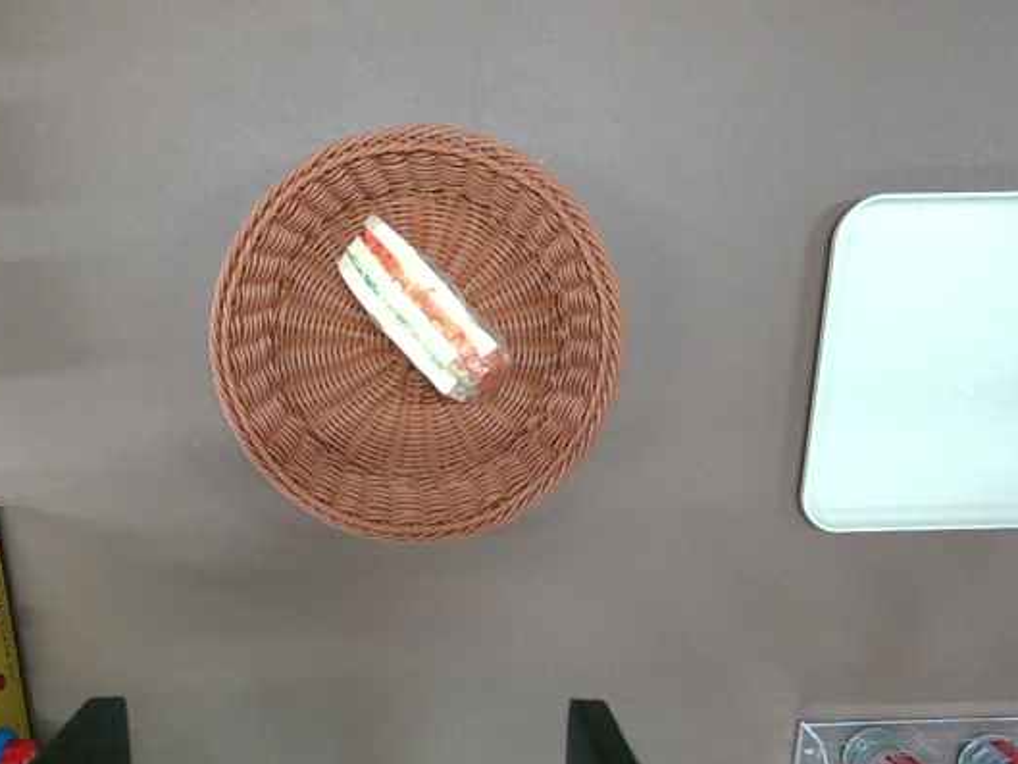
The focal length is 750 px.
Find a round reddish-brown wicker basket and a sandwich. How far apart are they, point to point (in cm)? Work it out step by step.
Round reddish-brown wicker basket: pixel (291, 424), depth ~ 58.1 cm
Sandwich: pixel (420, 306), depth ~ 47.8 cm
Difference in the image plane ~ 12.0 cm
Depth difference = 58.1 - 47.8 = 10.3 cm
Distance = sqrt(difference in the image plane**2 + depth difference**2) = sqrt(12.0**2 + 10.3**2) = 15.8 cm
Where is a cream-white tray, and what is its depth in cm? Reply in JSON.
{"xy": [924, 366], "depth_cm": 59.0}
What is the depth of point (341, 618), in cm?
64.5
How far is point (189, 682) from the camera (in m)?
0.660
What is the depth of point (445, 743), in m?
0.679
